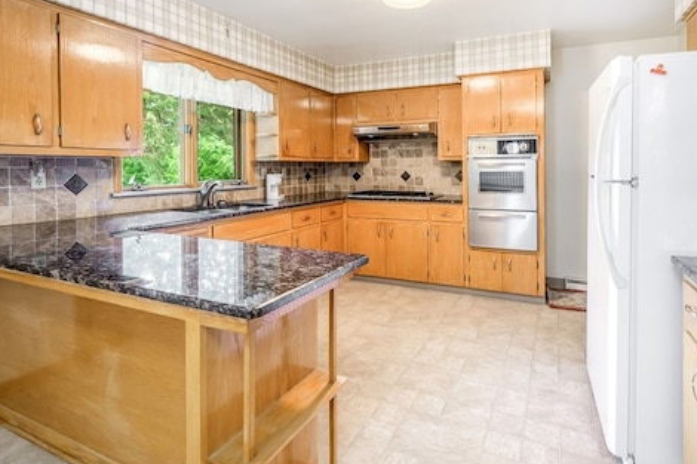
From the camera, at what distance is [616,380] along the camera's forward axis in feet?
5.59

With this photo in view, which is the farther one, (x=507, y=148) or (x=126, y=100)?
(x=507, y=148)

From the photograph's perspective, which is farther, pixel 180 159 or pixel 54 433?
pixel 180 159

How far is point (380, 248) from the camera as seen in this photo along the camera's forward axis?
15.0 ft

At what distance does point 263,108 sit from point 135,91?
1.34 m

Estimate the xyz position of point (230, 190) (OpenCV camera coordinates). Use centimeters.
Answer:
(-109, -40, 387)

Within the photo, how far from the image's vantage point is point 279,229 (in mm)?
3690

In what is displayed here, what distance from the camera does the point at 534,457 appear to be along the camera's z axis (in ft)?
6.03

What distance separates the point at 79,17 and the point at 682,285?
125 inches

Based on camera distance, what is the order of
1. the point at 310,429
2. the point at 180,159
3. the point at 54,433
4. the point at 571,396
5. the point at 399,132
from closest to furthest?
the point at 310,429, the point at 54,433, the point at 571,396, the point at 180,159, the point at 399,132

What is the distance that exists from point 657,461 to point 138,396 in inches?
78.5

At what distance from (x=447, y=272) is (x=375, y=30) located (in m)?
2.42

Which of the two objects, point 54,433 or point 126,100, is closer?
point 54,433

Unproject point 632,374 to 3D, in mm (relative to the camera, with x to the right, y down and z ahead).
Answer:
(1141, 565, 1673)

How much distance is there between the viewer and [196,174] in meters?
3.53

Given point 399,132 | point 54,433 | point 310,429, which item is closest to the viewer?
point 310,429

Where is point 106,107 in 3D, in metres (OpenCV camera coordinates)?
(-1.43, -0.74, 2.45)

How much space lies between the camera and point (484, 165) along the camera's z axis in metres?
3.92

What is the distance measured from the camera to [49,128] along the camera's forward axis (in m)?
2.21

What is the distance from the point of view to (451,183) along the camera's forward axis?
4675mm

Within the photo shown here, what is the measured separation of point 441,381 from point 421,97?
3036 mm

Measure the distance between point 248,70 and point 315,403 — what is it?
3.01m

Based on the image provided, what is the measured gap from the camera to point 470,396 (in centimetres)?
232
